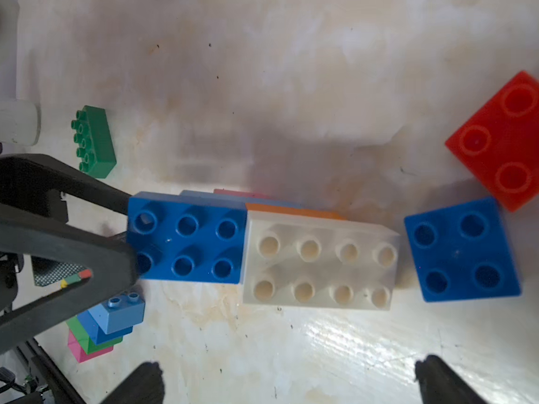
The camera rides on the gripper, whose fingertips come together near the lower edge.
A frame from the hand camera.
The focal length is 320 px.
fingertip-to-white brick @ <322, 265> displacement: right by 12 mm; up by 9 mm; forward by 41 mm
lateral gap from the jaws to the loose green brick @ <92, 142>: left by 208 mm
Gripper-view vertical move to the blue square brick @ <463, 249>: up
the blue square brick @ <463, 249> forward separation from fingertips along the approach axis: 36 mm
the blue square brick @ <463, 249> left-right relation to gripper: right
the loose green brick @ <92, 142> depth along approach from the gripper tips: 251 mm
